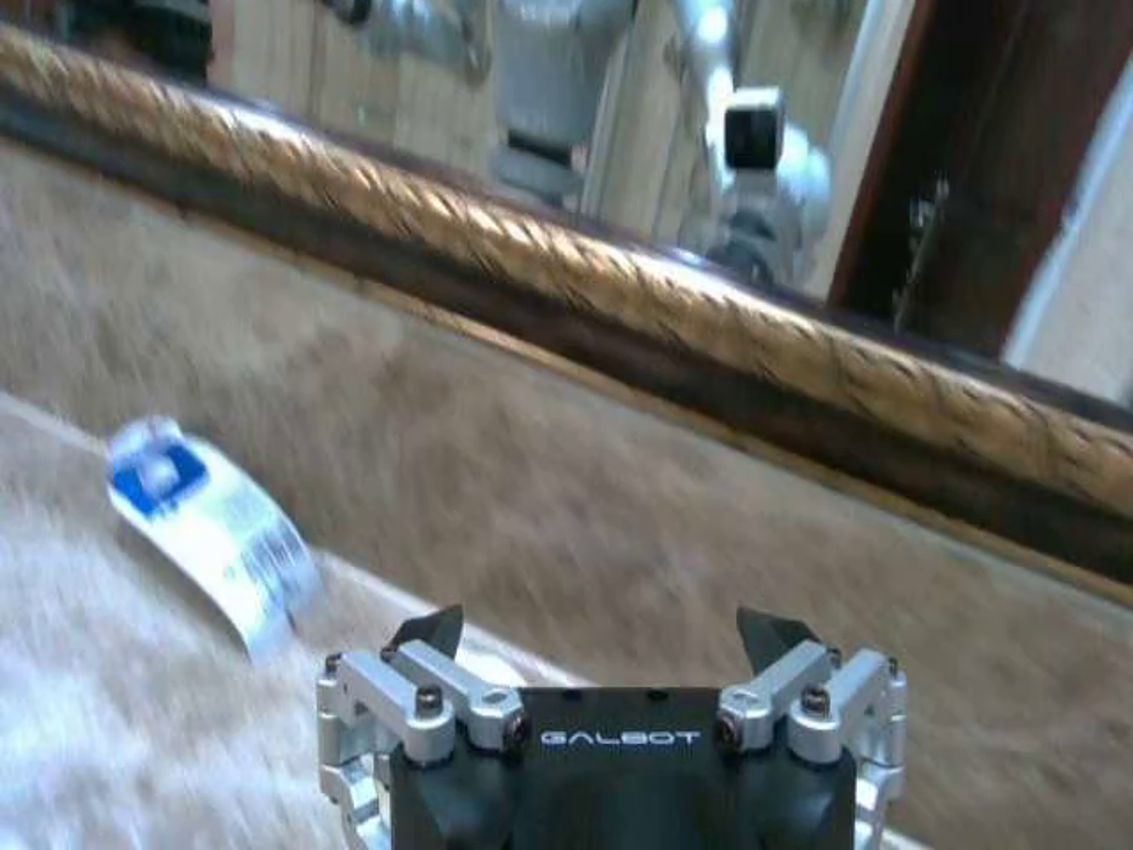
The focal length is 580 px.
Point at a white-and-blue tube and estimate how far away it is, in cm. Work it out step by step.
Position in the image: (206, 521)
Edge pixels: (124, 428), (296, 614)
Span in pixels = √((296 − 124)² + (614 − 428)²) = 253 px
Physical span ≈ 13.2 cm
Distance from the camera = focal length × physical span ÷ span in pixels = 580 × 13.2 ÷ 253 = 30.3 cm
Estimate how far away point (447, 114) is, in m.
1.796
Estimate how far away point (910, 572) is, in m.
0.252
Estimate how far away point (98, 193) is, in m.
0.315
